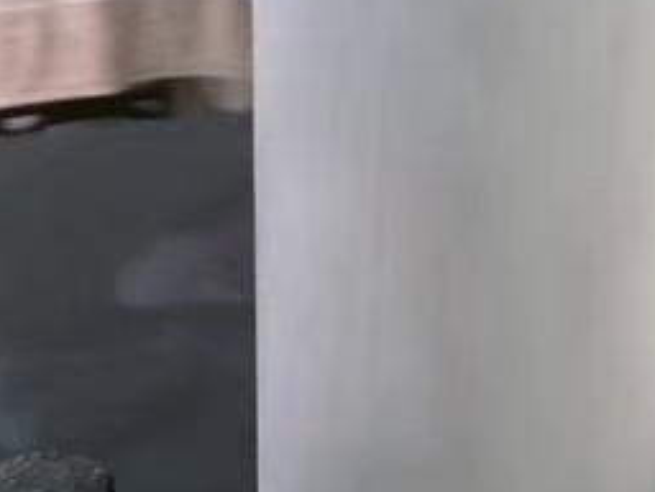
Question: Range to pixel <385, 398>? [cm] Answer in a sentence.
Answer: From the lens, pixel <385, 398> is about 6.9 centimeters away.

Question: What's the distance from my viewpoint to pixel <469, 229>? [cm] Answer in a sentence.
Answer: From the viewpoint of this photo, pixel <469, 229> is 6.3 centimeters away.

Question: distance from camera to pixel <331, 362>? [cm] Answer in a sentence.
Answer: The z-distance from the camera to pixel <331, 362> is 7.0 centimeters.

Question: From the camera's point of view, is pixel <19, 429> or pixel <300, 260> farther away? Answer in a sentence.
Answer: In terms of distance to the camera, between pixel <300, 260> and pixel <19, 429> the larger belongs to pixel <19, 429>.

